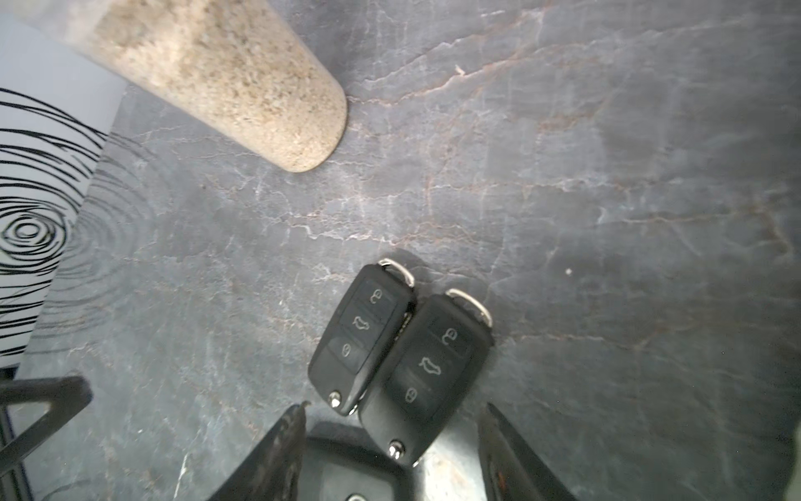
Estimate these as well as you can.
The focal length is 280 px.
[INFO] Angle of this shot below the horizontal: 64 degrees
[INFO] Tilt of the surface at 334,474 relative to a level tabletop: 7 degrees
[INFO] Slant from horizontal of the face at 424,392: 4 degrees
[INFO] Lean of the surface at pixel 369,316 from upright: 85 degrees
